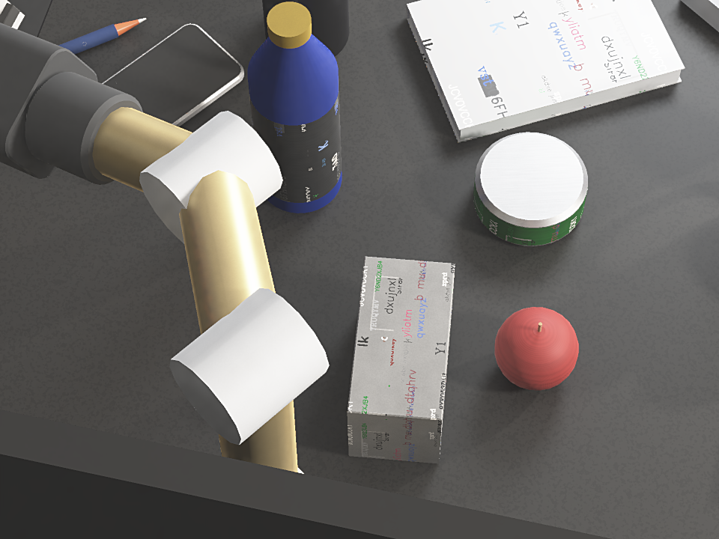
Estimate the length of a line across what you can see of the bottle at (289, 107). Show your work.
Actual size ≈ 6.2 cm
Endpoints: (251, 109), (338, 105)
Size in pixels = √((338 − 251)² + (109 − 105)²) = 87 px
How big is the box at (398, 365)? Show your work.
Actual size ≈ 14.1 cm
Endpoints: (391, 459), (408, 259)
Size in pixels = √((408 − 391)² + (459 − 259)²) = 201 px
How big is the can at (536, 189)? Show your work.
Actual size ≈ 8.5 cm
Endpoints: (473, 189), (587, 189)
Size in pixels = 587 − 473 = 114 px
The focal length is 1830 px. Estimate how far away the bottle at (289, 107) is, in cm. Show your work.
Depth = focal length × actual size ÷ size in pixels = 1830 × 6.2 ÷ 87 = 130.4 cm
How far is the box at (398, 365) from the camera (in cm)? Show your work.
Depth = focal length × actual size ÷ size in pixels = 1830 × 14.1 ÷ 201 = 128.4 cm
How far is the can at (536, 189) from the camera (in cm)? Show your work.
Depth = focal length × actual size ÷ size in pixels = 1830 × 8.5 ÷ 114 = 136.4 cm
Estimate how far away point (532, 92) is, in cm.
142.8
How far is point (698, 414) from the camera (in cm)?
131.1
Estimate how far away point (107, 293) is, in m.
1.365
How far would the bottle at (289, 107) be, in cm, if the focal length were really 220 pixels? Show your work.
Depth = focal length × actual size ÷ size in pixels = 220 × 6.2 ÷ 87 = 15.7 cm
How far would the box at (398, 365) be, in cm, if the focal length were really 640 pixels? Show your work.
Depth = focal length × actual size ÷ size in pixels = 640 × 14.1 ÷ 201 = 44.9 cm
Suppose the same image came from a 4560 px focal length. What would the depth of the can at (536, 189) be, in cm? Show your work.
Depth = focal length × actual size ÷ size in pixels = 4560 × 8.5 ÷ 114 = 340.0 cm
